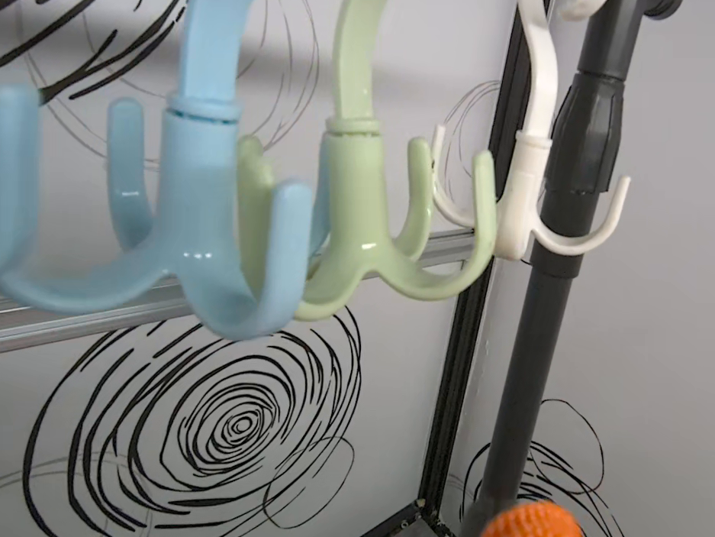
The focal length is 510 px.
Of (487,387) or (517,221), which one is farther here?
(487,387)

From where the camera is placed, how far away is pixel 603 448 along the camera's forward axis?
59.8 cm

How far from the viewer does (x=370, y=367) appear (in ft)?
2.270

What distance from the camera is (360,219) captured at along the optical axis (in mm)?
139

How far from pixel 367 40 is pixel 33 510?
52.9 cm

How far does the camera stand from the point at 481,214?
0.529 ft

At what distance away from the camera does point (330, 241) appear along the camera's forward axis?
144mm

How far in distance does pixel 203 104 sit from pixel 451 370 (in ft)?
2.289

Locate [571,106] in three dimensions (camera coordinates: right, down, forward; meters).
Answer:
(0.098, -0.070, 0.216)

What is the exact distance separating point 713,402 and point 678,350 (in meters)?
0.060

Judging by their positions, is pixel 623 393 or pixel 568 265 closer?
pixel 568 265

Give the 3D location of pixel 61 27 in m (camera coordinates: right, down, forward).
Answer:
(-0.184, -0.150, 0.388)

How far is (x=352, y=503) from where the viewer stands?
769 millimetres

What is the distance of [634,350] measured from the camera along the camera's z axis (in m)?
0.545

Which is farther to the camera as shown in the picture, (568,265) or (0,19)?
(0,19)

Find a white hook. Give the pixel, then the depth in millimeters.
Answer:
(526,193), 202 millimeters

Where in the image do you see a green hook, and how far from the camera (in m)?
(371, 210), 0.139 m

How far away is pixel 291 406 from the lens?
643 mm

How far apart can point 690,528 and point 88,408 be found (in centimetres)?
60.5

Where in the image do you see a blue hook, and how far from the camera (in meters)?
(212, 210), 0.126 meters
